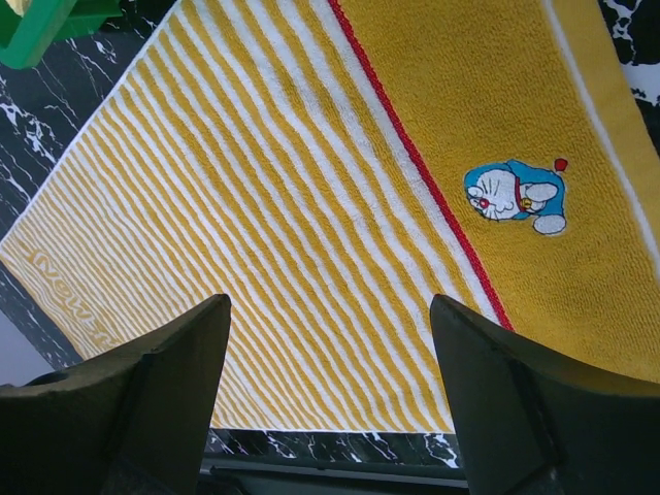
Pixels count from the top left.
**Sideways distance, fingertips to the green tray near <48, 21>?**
Left: 0.148 metres

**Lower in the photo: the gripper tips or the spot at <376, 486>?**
The spot at <376, 486>

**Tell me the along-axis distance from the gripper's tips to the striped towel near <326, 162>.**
Around 0.112 metres

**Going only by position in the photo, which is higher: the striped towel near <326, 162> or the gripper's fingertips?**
The striped towel near <326, 162>

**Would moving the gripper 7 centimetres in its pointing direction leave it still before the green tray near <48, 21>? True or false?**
True

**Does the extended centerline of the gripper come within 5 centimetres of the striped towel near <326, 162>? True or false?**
True

